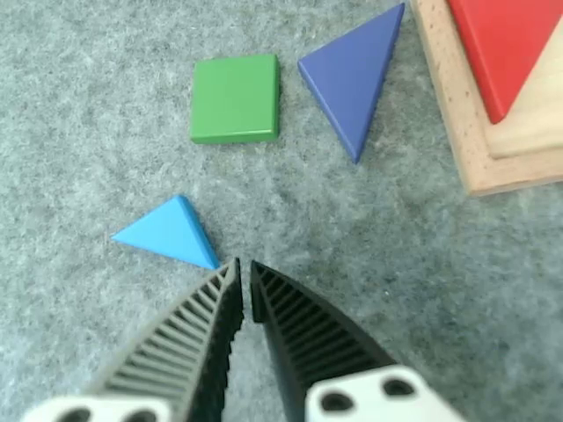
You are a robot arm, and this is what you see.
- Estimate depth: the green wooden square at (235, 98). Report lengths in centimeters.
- Its depth is about 16.3 centimeters.
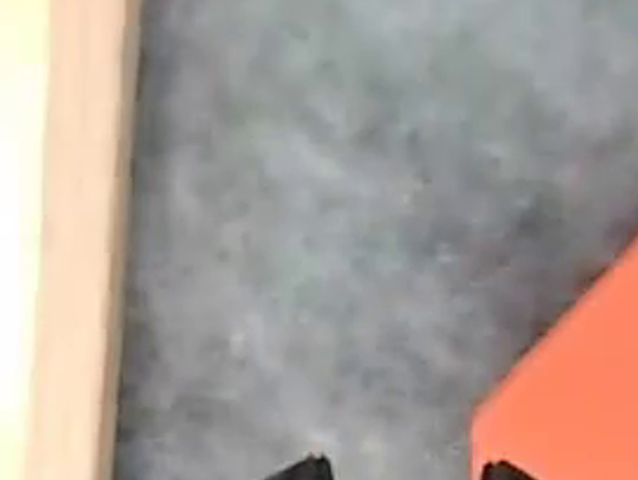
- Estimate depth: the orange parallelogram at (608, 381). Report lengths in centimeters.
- Its depth is about 15.4 centimeters.
